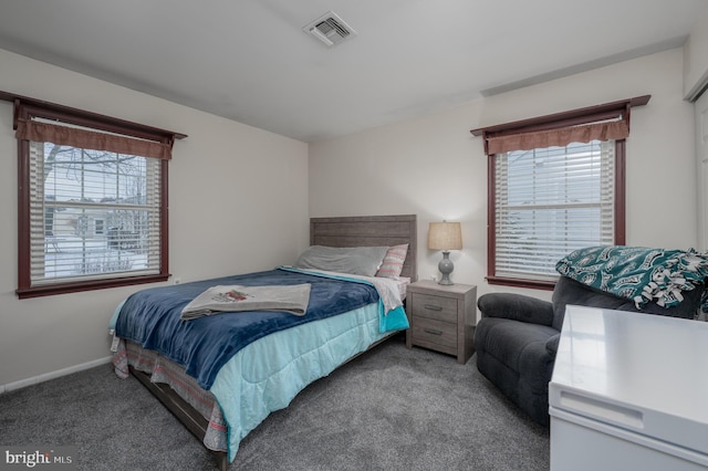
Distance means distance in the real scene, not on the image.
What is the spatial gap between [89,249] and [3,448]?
58.2 inches

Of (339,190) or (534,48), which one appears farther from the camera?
(339,190)

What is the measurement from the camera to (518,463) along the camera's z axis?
154cm

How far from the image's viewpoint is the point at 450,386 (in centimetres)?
231

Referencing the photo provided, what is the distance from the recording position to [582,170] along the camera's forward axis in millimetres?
2600

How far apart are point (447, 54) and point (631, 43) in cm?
127

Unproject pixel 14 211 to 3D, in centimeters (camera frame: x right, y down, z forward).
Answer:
(-254, -18, 229)

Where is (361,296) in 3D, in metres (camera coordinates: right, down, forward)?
(0.06, 0.52, 2.56)

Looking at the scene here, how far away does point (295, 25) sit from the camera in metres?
1.99

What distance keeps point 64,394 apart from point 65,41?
250 cm

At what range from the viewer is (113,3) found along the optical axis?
5.83 ft

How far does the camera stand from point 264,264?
13.2ft

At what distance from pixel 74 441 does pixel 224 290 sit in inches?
44.0

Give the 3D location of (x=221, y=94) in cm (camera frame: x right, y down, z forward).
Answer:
(-128, -136, 295)

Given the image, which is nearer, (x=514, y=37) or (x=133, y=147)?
(x=514, y=37)

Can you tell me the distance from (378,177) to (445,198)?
0.91 meters

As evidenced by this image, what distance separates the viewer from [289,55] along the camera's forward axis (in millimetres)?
2322

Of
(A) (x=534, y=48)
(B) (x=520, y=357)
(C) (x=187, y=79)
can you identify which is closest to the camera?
(B) (x=520, y=357)

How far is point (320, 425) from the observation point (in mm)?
1852

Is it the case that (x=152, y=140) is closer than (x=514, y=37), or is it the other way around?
(x=514, y=37)

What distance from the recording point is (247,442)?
1.70 m

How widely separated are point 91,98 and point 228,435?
2.91 m

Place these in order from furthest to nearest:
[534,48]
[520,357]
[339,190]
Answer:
1. [339,190]
2. [534,48]
3. [520,357]
